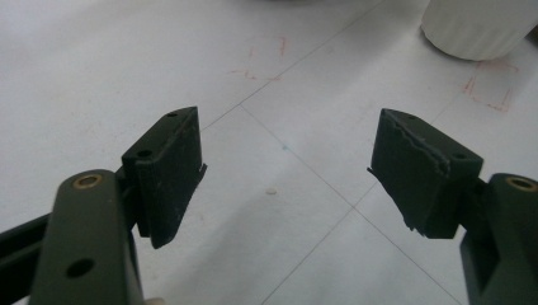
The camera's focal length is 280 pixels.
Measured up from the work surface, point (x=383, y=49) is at 0.0 centimeters.
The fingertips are 4.7 centimeters off the work surface.
